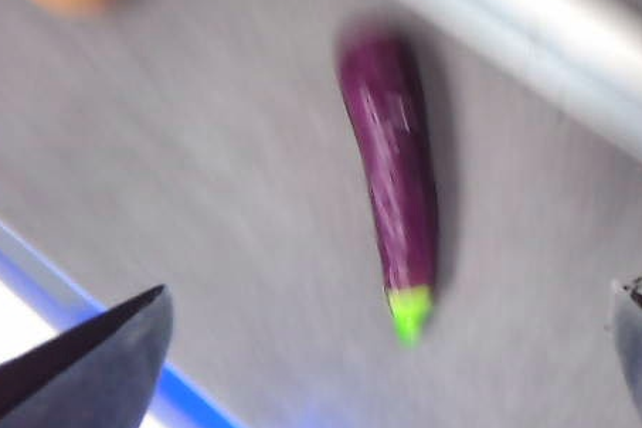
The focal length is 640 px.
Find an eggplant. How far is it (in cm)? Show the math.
Pixel: (377, 64)
Edges: (368, 26), (430, 312)
Size in the image = √((430 − 368)² + (312 − 26)²) = 293 px
Actual size ≈ 16.1 cm
Depth = focal length × actual size ÷ size in the image = 640 × 16.1 ÷ 293 = 35.2 cm
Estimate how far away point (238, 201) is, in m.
0.370
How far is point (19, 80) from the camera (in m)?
0.398
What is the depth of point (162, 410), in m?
0.379
